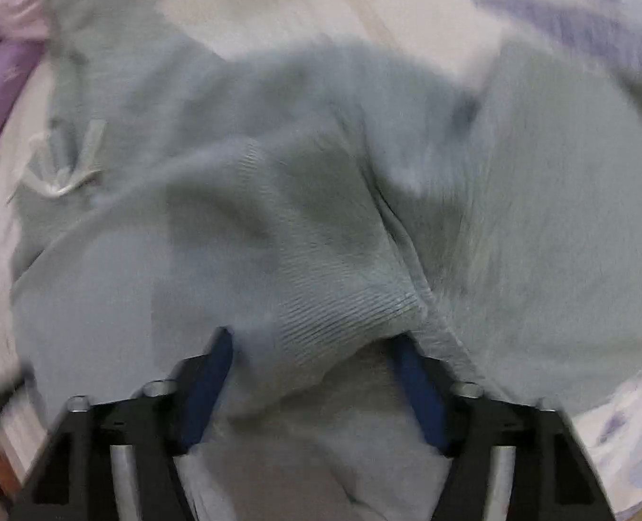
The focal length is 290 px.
Q1. Checking: how far is the point at (109, 281) from my camera right now?
A1. Roughly 13.1 centimetres.

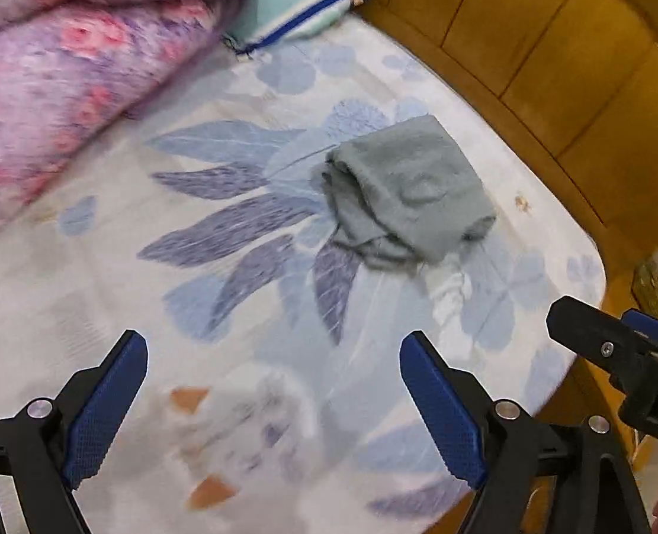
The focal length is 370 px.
Q2. Checking: how far is the point at (561, 154) from my camera right now?
A2. Roughly 57.8 centimetres.

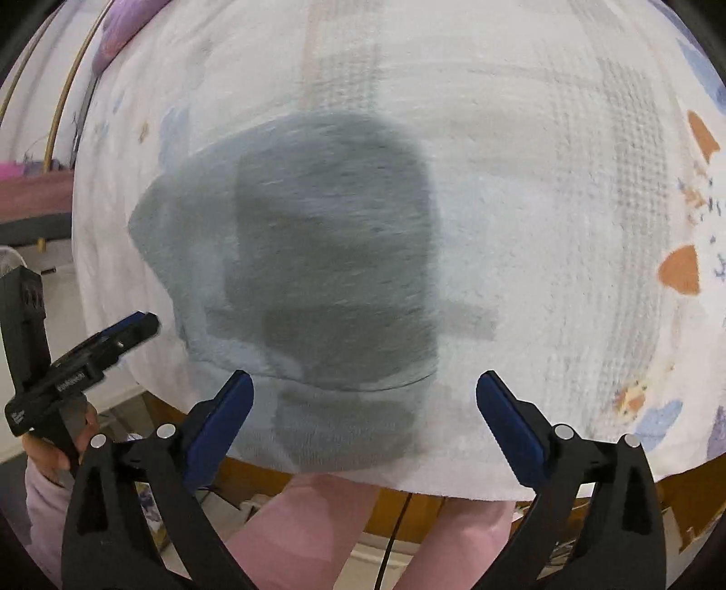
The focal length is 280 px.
Q3. Checking: how far is the point at (432, 187) from my camera right now?
A3. Roughly 14.1 centimetres.

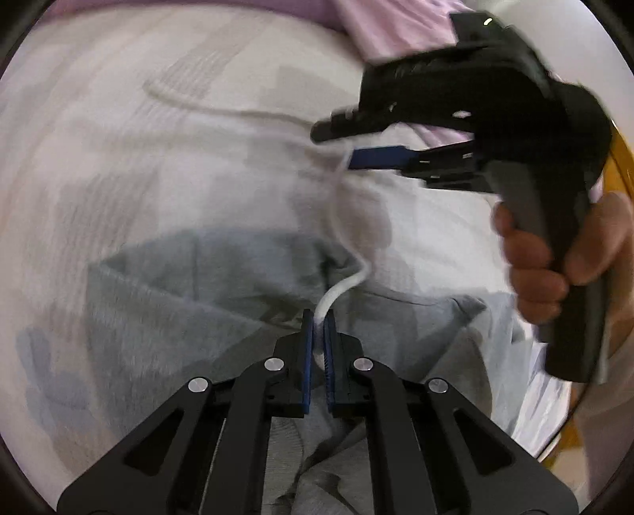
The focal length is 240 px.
Q4. Checking: how far is the point at (448, 251) from my camera right now?
A4. Roughly 21.9 centimetres.

